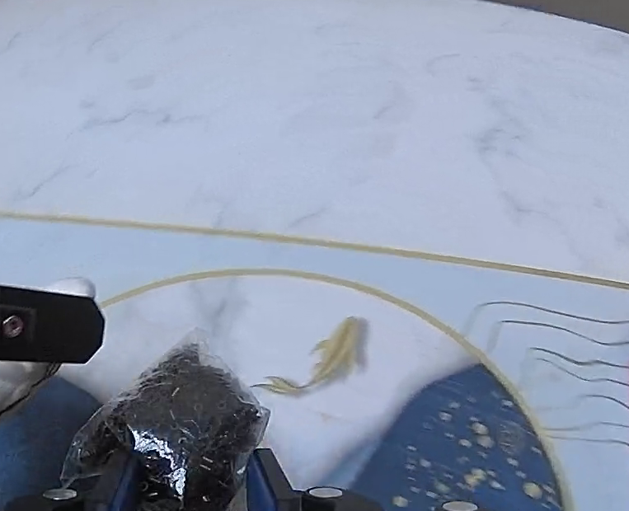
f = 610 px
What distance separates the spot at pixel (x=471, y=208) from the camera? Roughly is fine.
From the viewpoint of this photo, the spot at pixel (x=471, y=208) is 12 inches away.
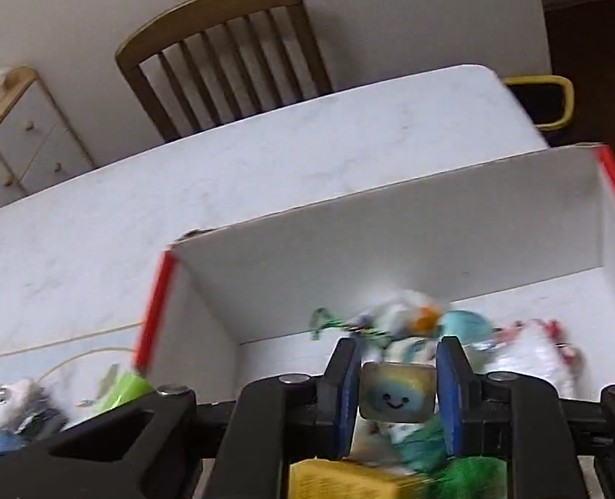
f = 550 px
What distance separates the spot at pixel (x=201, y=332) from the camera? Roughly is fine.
From the viewpoint of this photo, the spot at pixel (x=201, y=332) is 15 inches away.
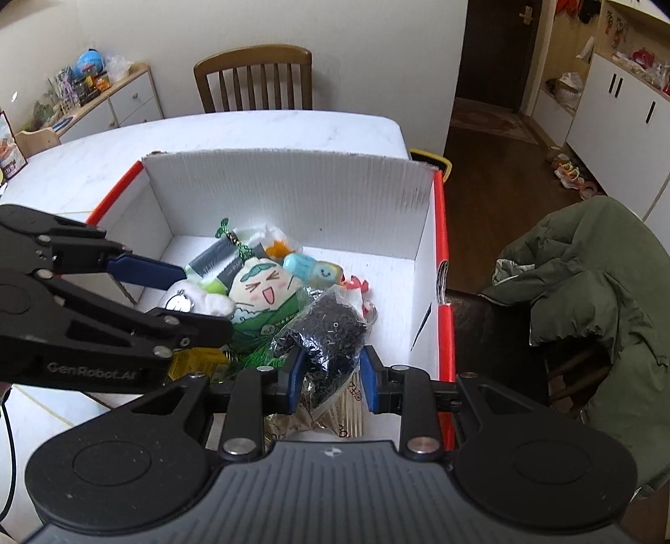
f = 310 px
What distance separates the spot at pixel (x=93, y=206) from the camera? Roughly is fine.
From the viewpoint of this photo, the spot at pixel (x=93, y=206) is 15 inches away.
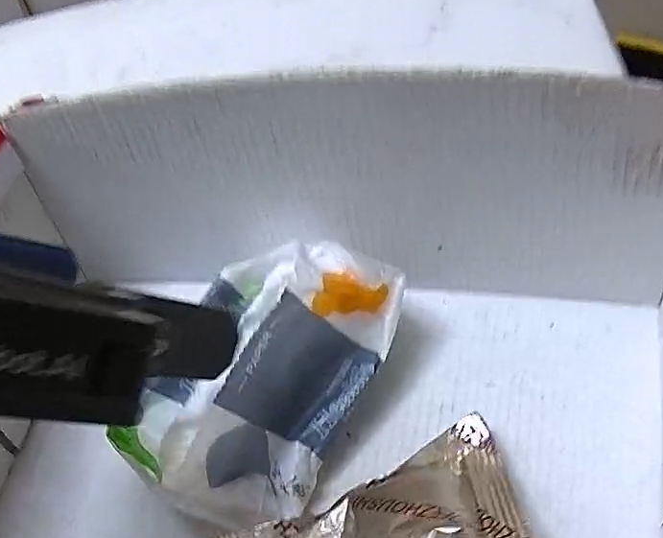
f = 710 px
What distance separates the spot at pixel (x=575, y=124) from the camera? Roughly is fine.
From the viewpoint of this photo, the spot at pixel (x=575, y=124) is 9 inches away.
